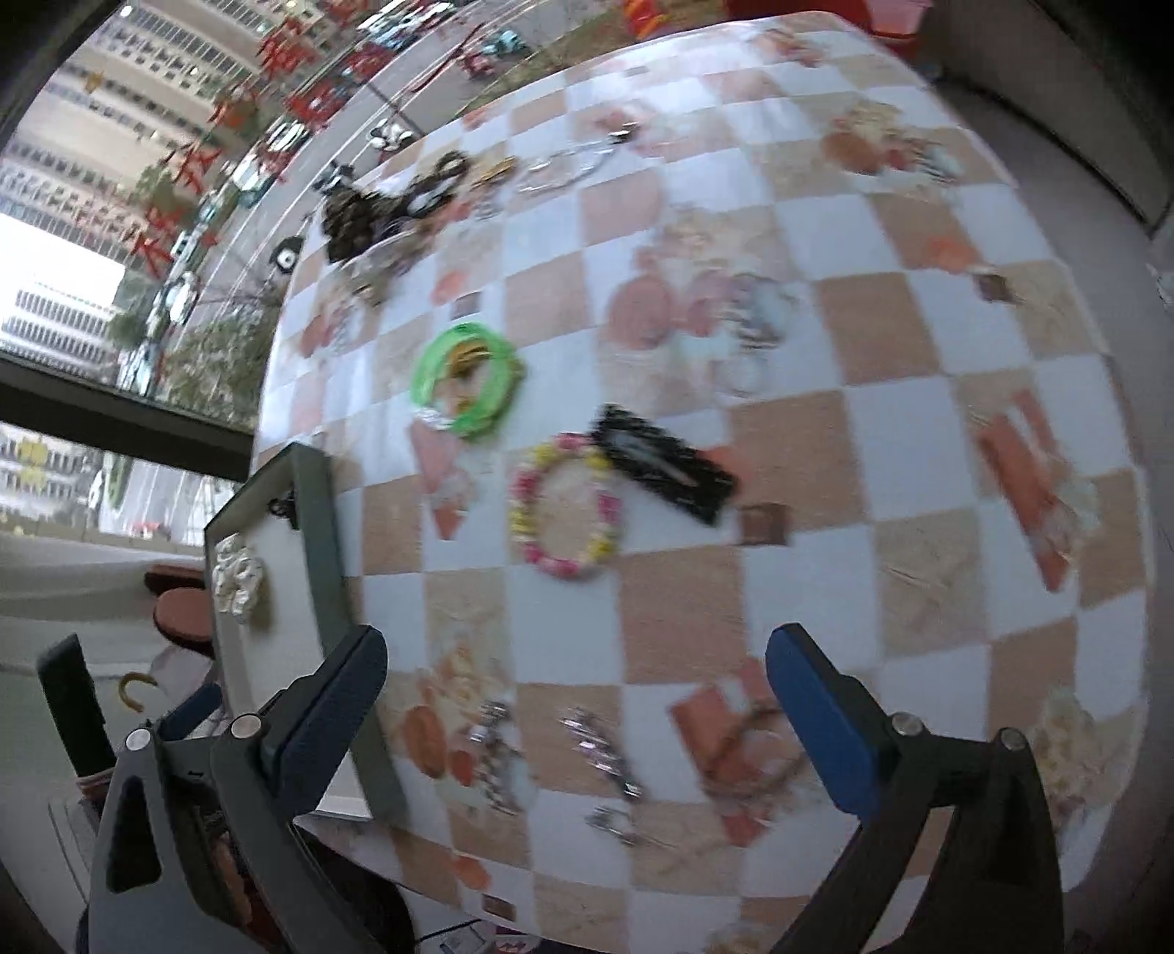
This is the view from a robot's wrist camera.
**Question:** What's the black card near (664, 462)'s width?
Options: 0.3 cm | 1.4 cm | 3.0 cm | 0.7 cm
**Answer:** 3.0 cm

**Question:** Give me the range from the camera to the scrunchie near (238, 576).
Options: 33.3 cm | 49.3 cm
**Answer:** 33.3 cm

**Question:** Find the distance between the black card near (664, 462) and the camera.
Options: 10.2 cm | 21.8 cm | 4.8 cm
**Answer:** 21.8 cm

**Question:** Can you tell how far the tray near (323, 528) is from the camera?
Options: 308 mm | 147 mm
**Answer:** 308 mm

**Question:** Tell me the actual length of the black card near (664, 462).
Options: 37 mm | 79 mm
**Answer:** 79 mm

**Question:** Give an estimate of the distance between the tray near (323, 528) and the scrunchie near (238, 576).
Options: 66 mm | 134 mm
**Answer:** 134 mm

